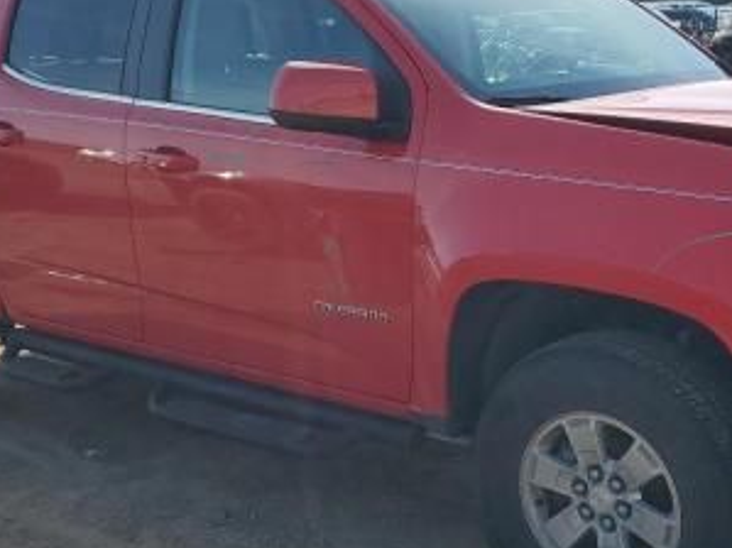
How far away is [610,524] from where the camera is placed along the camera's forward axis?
3448 millimetres

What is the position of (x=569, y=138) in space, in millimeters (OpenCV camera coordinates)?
(539, -360, 3386)

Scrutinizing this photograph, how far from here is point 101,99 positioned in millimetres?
4656

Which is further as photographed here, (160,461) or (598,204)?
(160,461)

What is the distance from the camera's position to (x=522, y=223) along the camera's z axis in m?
3.43

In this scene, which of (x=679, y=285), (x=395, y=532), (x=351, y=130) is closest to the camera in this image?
(x=679, y=285)

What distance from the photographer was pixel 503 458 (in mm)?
3586

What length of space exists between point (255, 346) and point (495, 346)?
3.00ft

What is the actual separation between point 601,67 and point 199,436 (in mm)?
2402

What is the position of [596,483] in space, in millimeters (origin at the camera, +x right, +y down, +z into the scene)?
(627, 571, 3457)

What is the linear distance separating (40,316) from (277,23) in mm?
1699

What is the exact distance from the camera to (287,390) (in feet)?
13.9

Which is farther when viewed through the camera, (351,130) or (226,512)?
(226,512)

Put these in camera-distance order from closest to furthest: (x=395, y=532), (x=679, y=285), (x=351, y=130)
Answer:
(x=679, y=285) → (x=351, y=130) → (x=395, y=532)

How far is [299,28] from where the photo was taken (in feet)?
13.6

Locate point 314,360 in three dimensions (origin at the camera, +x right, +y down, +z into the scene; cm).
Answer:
(-16, 28, 409)

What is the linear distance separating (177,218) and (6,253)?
3.64 feet

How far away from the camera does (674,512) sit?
330 cm

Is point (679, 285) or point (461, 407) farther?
point (461, 407)

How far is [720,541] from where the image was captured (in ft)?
10.6

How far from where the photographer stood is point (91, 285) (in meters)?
4.82

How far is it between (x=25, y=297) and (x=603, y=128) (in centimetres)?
272

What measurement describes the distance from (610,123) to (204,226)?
58.8 inches
